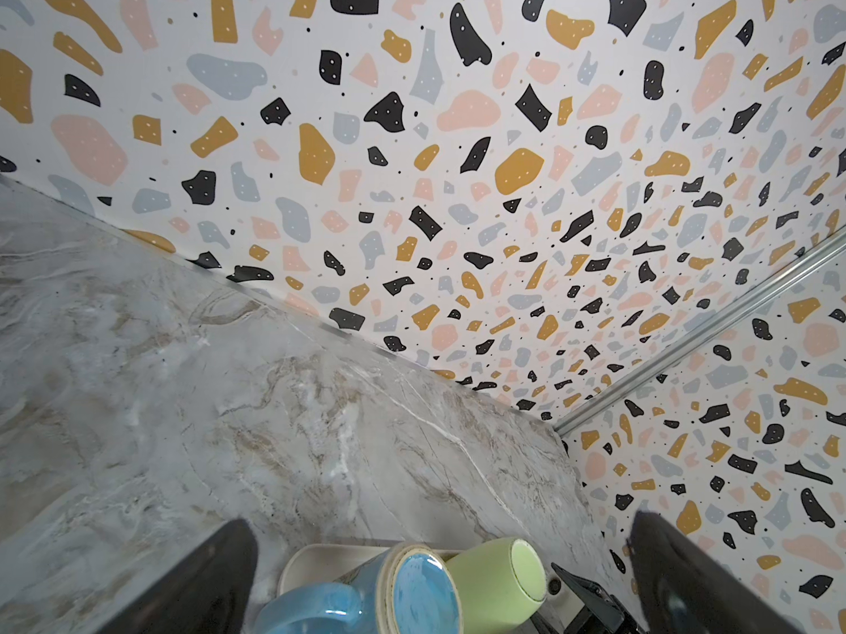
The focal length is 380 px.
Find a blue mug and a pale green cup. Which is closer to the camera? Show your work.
Blue mug: at (392, 601), depth ≈ 25.5 cm
Pale green cup: at (498, 573), depth ≈ 37.4 cm
Depths: 25.5 < 37.4
Closer: blue mug
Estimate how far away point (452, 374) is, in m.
0.77
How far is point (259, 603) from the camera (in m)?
0.30
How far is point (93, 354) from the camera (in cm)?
32.3
